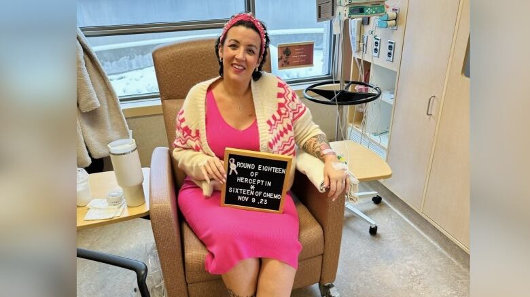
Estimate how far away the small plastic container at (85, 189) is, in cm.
125.5
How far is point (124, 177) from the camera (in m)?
1.231
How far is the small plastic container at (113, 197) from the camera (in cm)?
127.6
